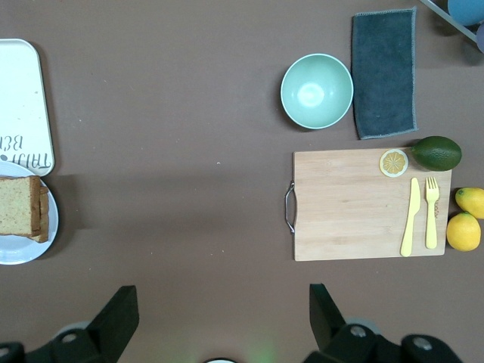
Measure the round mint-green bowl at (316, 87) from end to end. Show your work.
Physical size ~ 13.5 cm
Edges: (316, 54), (316, 128)
Size in the image = 128 - 54 = 74 px
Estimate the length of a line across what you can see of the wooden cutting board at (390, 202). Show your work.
Physical size ~ 32.6 cm
Edges: (296, 206), (448, 200)
Size in the image = sqrt((448 - 296)**2 + (206 - 200)**2) = 152 px
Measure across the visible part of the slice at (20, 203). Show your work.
Physical size ~ 10.7 cm
Edges: (20, 178), (20, 235)
Size in the image = 235 - 178 = 57 px
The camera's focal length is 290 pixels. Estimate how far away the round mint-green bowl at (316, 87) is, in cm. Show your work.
Depth = focal length * physical size / size in the image = 290 * 13.5 / 74 = 52.9 cm
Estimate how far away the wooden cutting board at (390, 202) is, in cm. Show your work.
Depth = focal length * physical size / size in the image = 290 * 32.6 / 152 = 62.2 cm
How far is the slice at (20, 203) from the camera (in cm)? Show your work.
Depth = focal length * physical size / size in the image = 290 * 10.7 / 57 = 54.4 cm
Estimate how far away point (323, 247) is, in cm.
63.1
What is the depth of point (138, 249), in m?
0.638
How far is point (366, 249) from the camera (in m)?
0.631
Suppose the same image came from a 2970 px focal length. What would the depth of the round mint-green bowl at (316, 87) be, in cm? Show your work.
Depth = focal length * physical size / size in the image = 2970 * 13.5 / 74 = 541.8 cm
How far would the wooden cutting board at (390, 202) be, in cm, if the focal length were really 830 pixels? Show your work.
Depth = focal length * physical size / size in the image = 830 * 32.6 / 152 = 178.0 cm
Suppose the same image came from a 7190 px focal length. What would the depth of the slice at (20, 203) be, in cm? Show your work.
Depth = focal length * physical size / size in the image = 7190 * 10.7 / 57 = 1349.7 cm
